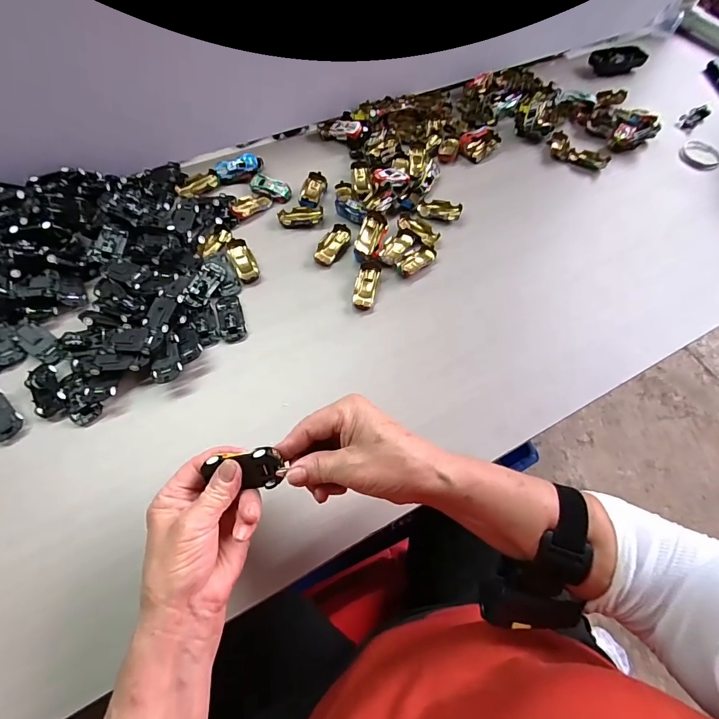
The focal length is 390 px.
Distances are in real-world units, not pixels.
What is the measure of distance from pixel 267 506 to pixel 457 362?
25.7cm

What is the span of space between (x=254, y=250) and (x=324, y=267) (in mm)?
96

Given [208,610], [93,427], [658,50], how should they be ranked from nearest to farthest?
[208,610] < [93,427] < [658,50]

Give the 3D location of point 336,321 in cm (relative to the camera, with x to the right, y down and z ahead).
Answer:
(-2.8, -4.7, 47.6)

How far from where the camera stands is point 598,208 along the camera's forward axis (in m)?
0.582

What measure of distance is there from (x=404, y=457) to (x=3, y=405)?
1.375ft

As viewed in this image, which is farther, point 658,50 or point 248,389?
point 658,50

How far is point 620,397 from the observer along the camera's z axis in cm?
119.7

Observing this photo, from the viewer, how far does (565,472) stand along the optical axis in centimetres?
109.3

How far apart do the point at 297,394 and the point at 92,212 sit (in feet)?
1.162

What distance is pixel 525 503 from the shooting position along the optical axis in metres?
0.271

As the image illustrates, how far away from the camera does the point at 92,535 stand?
35.9cm

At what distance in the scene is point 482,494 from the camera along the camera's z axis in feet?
0.893

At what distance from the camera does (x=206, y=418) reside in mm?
422

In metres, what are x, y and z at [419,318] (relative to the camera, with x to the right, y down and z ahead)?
(0.074, -0.051, 0.485)

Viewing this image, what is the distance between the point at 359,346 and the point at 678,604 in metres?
0.340

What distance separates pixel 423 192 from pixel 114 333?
0.452 meters

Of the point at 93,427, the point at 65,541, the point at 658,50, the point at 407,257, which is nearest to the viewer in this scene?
the point at 65,541

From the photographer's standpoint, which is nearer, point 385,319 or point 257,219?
point 385,319

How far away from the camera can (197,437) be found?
411mm

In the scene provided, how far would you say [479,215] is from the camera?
1.903 feet

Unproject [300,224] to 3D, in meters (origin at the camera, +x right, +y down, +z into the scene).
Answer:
(-0.083, -0.190, 0.548)

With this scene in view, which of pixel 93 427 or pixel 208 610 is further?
pixel 93 427
